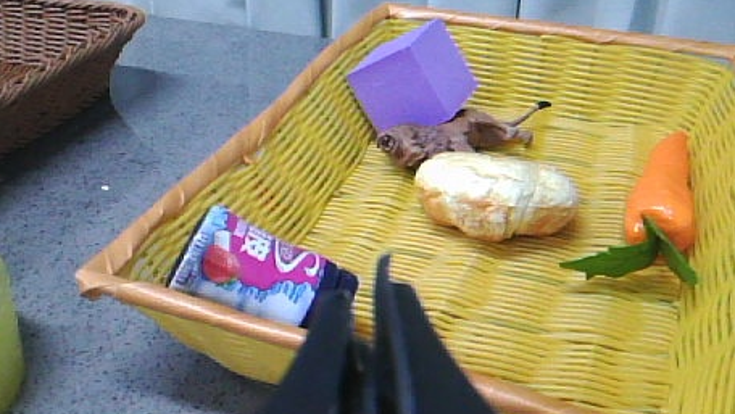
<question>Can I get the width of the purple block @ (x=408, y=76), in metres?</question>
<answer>0.081 metres</answer>
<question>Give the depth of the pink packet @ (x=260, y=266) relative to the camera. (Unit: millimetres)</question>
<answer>357 millimetres</answer>
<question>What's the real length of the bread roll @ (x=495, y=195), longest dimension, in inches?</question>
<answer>3.7 inches</answer>
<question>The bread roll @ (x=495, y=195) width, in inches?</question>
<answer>2.0 inches</answer>
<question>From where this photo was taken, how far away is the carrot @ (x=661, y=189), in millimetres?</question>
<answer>464 millimetres</answer>
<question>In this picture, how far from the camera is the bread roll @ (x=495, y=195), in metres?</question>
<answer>0.448 metres</answer>
